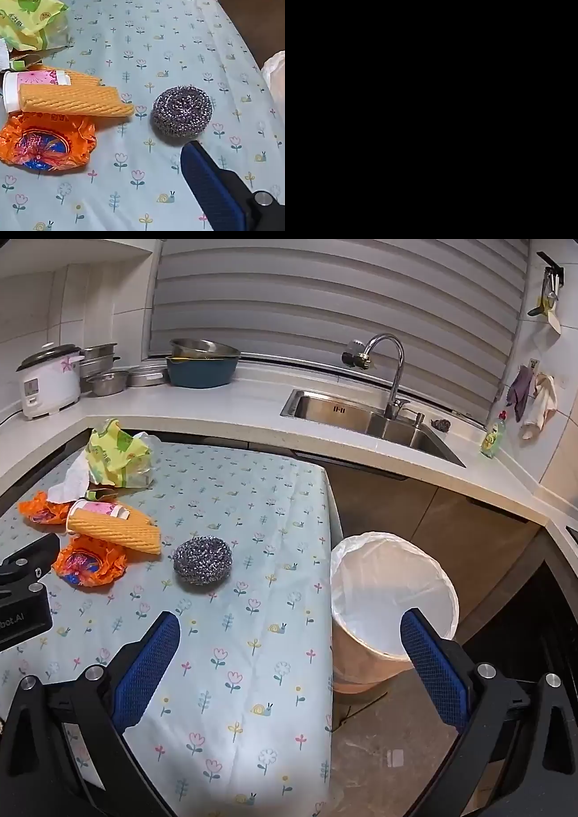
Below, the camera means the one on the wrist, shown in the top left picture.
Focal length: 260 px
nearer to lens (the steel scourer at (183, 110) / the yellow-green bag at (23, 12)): the steel scourer
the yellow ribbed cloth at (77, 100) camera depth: 11.5 inches
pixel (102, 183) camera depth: 11.6 inches
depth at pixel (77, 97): 12.4 inches
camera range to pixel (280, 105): 23.0 inches
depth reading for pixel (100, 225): 10.3 inches
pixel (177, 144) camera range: 13.0 inches
